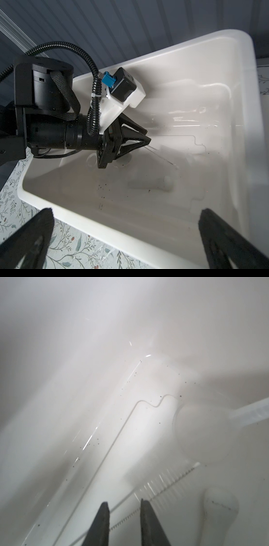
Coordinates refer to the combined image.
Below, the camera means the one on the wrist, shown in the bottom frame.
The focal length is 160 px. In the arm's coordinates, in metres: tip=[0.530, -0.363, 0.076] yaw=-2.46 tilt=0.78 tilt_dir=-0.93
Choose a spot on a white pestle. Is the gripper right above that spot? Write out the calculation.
White pestle: at (218, 507)
Spot straight below the gripper: (120, 498)
Error right in the image ≈ 0.089 m
Error up in the image ≈ -0.009 m
Image right, in the arm's axes = (cos(yaw), sin(yaw)) = (cos(-2.46), sin(-2.46)) = (-0.777, -0.630)
Image up, in the arm's axes = (-sin(yaw), cos(yaw)) = (0.630, -0.777)
Move = error right * image right + error up * image up = 0.089 * (-0.777, -0.630) + (-0.009) * (0.630, -0.777) = (-0.075, -0.049) m
New position = tip + move = (0.530, -0.363) + (-0.075, -0.049) = (0.455, -0.412) m
Distance to move = sqrt((-0.075)^2 + (-0.049)^2) = 0.090 m
Lined up (within 0.02 m)? 0.090 >= 0.02, so no
